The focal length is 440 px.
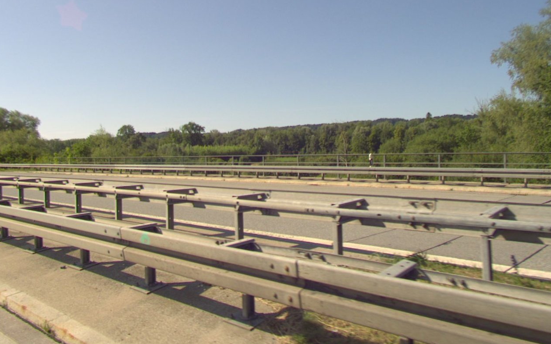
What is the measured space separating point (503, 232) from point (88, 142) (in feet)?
171

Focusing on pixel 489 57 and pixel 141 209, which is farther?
pixel 489 57

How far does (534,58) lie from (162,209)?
32495mm

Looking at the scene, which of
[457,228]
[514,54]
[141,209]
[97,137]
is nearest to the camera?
[457,228]

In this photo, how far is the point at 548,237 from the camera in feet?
11.6

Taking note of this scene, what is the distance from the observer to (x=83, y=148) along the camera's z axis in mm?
50439

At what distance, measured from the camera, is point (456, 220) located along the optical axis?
3.53 meters

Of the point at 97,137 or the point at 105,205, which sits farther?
the point at 97,137

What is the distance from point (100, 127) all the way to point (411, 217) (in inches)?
2046

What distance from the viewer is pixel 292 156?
21.9m

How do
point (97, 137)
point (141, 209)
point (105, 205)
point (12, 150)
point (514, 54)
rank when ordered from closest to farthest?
1. point (141, 209)
2. point (105, 205)
3. point (514, 54)
4. point (97, 137)
5. point (12, 150)

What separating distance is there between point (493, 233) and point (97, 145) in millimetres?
51014

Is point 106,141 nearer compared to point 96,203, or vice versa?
point 96,203

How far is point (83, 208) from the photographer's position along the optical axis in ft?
32.8

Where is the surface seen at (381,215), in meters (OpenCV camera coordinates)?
(0.92, 0.37, 3.95)

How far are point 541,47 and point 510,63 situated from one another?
2908 millimetres

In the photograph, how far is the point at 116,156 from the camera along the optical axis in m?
50.6

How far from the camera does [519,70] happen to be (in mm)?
31654

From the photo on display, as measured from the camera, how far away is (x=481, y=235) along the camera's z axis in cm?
347

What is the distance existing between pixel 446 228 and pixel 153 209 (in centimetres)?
739

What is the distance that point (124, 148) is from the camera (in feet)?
166

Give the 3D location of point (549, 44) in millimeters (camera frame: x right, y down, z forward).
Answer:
(19842, -9037, 32620)

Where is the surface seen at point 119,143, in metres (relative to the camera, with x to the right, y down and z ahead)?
(-18.65, -3.38, 51.05)
